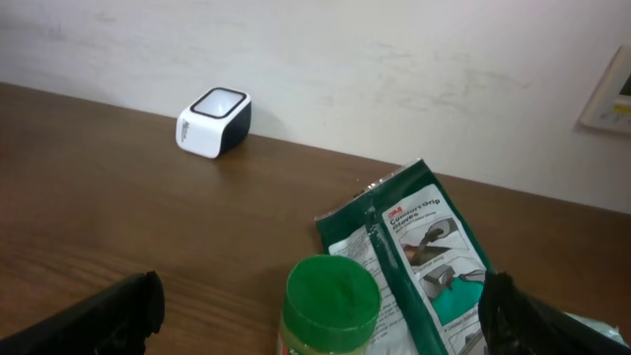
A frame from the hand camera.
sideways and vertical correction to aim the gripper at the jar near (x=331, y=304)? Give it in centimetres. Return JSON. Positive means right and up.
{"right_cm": 1.2, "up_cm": -8.9}
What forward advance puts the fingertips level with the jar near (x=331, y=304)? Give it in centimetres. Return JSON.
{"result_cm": 8.1}
